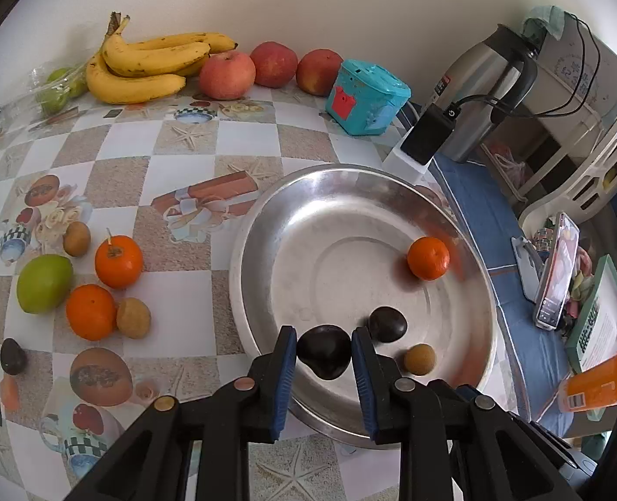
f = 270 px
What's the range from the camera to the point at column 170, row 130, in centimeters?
Depth: 24 cm.
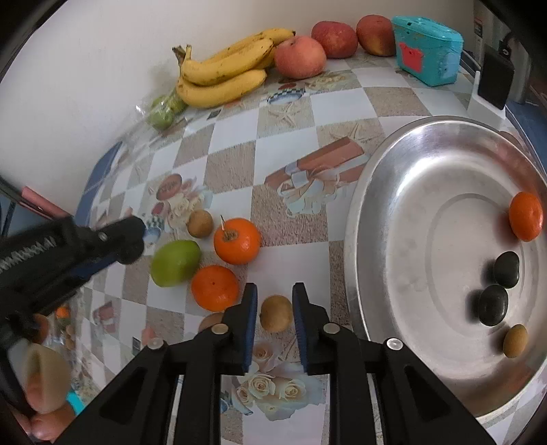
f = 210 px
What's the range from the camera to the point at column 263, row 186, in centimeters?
Depth: 19 cm.
